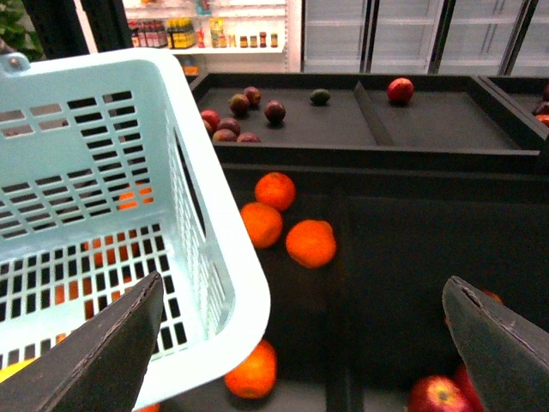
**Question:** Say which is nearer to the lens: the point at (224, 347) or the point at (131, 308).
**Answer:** the point at (131, 308)

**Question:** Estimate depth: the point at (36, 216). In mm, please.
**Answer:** about 365 mm

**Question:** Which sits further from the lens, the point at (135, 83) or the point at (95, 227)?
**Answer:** the point at (95, 227)

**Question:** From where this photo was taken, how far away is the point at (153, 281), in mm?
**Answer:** about 93 mm

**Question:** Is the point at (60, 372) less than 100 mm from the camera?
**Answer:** yes

